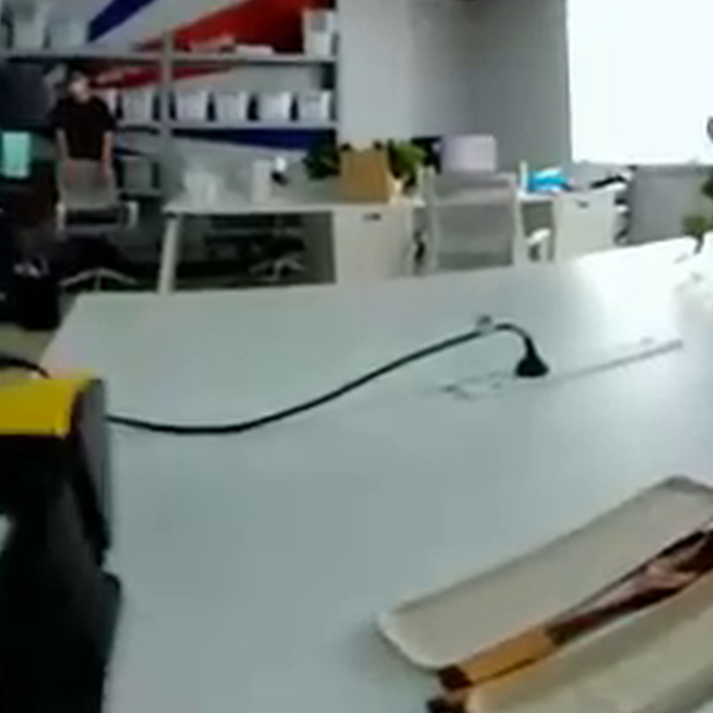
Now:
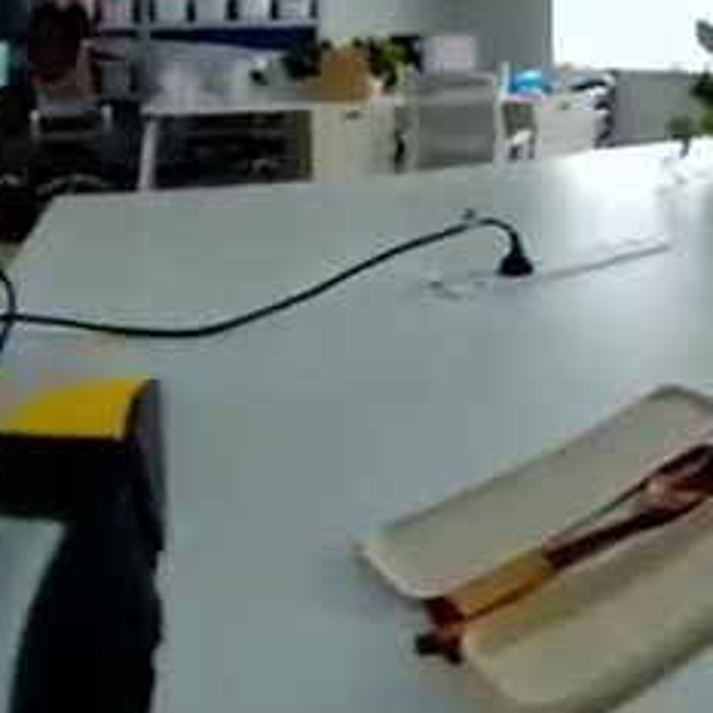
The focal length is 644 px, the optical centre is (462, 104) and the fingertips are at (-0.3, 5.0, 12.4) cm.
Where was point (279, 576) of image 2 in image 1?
[301, 649]
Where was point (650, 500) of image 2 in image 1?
[649, 581]
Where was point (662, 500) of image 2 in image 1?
[661, 580]
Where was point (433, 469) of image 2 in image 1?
[446, 556]
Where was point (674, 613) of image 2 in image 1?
[669, 678]
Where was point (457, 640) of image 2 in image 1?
[463, 703]
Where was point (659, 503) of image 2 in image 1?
[658, 583]
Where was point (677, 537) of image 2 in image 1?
[674, 612]
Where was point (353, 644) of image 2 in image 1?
[364, 709]
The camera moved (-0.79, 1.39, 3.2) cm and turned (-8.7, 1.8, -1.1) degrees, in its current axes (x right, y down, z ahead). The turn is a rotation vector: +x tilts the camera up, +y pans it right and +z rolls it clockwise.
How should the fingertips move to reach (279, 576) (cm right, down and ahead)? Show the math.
In image 1: (301, 649)
Lens distortion: too large to triangulate
Estimated depth: about 21.9 cm
Right of the camera: about -8.1 cm
Down from the camera: about 20.9 cm
From the fingertips = (right, down, depth) - fingertips = (-8.1, 20.9, 21.9) - (-0.3, 5.0, 12.4) = (-7.8, 15.9, 9.5) cm
Between the fingers? no
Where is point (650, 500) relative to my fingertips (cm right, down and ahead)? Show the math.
In image 1: (649, 581)
Lens distortion: too large to triangulate
Estimated depth: about 26.7 cm
Right of the camera: about 9.4 cm
Down from the camera: about 19.7 cm
From the fingertips = (right, down, depth) - fingertips = (9.4, 19.7, 26.7) - (-0.3, 5.0, 12.4) = (9.7, 14.7, 14.3) cm
Between the fingers? no
